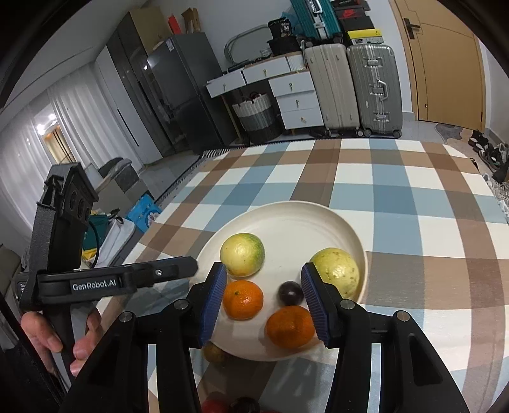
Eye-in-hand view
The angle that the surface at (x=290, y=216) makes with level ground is 33 degrees.
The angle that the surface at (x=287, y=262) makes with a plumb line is 88 degrees.
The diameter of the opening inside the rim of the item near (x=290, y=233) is 19 centimetres.
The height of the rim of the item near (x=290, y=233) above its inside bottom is 2 centimetres.
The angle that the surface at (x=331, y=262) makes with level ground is 6 degrees.
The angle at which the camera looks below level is 35 degrees.
